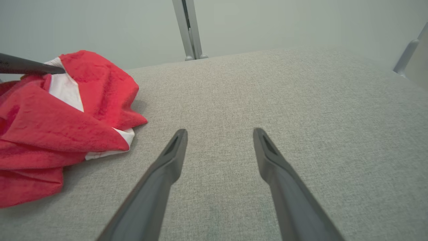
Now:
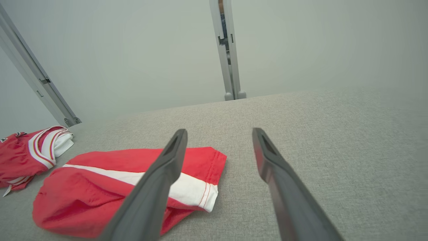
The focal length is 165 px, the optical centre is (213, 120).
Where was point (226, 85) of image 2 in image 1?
[186, 50]
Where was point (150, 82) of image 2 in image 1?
[98, 48]
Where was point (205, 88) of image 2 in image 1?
[163, 54]
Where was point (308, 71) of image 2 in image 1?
[271, 35]
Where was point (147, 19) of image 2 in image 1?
out of view
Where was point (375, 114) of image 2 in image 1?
[325, 71]
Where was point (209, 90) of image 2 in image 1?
[168, 57]
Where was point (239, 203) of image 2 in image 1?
hidden
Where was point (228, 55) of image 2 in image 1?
[186, 16]
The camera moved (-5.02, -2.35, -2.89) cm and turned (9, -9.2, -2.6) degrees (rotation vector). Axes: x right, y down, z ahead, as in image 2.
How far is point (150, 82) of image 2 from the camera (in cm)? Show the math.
In image 1: (98, 48)
Lens distortion: small
With the camera's turn undone = (98, 48) rotated by (-9, 9.2, 2.6) degrees = (141, 78)
Disparity in x = 141 - 150 = -9 px, too small to triangulate
Depth by eye ≈ 86.6 cm
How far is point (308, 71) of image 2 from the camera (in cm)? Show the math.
In image 1: (271, 35)
Lens distortion: small
With the camera's turn undone = (271, 35) rotated by (-9, 9.2, 2.6) degrees = (301, 64)
Disparity in x = 301 - 308 = -7 px, too small to triangulate
Depth by eye ≈ 75.7 cm
